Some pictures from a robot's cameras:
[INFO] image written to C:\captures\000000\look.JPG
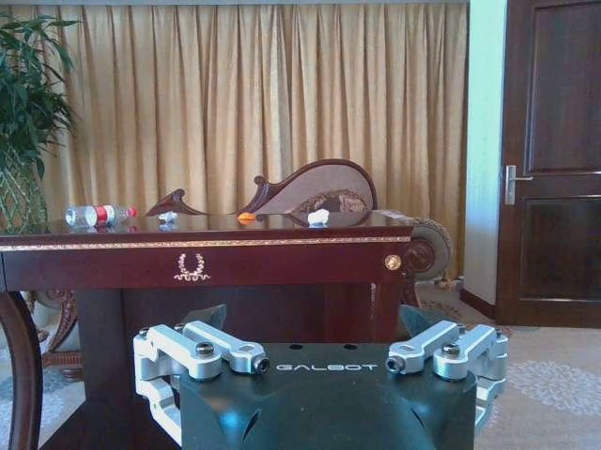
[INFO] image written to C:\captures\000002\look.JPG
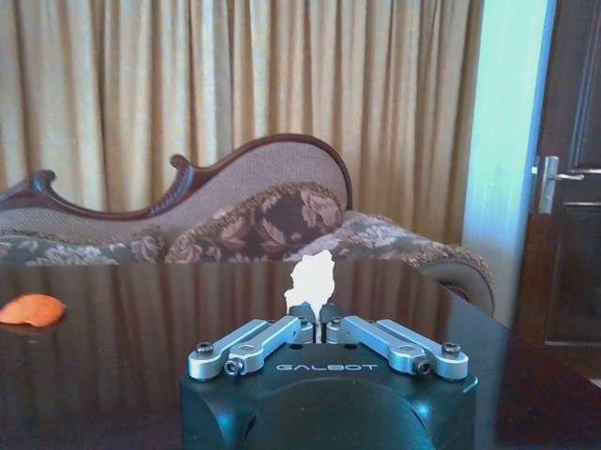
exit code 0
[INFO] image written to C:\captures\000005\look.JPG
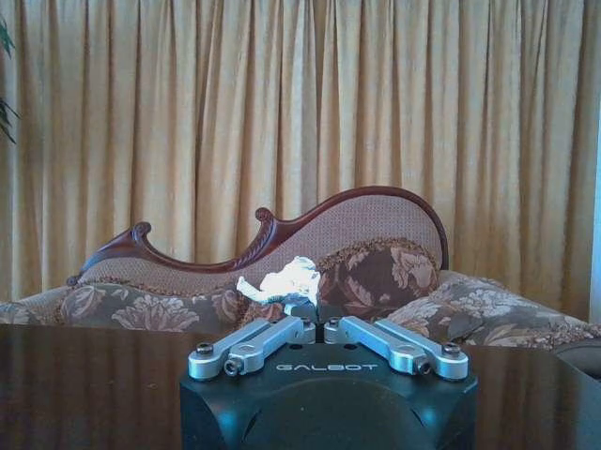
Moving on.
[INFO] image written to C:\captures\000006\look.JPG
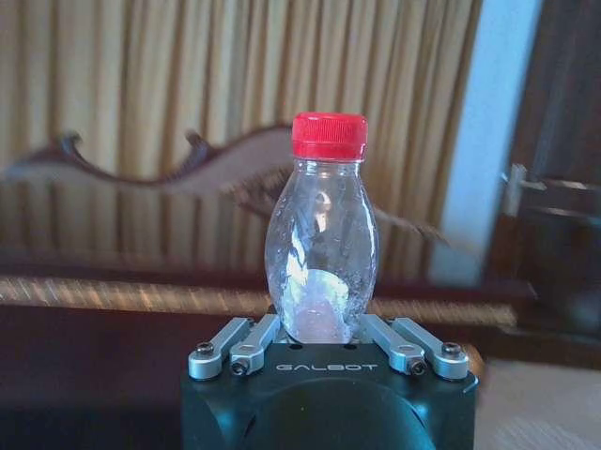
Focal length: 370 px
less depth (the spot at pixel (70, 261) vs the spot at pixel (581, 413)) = spot at pixel (70, 261)
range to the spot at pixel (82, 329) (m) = 0.33
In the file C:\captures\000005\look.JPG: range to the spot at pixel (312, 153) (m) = 2.15
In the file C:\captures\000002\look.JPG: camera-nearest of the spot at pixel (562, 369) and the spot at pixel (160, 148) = spot at pixel (562, 369)
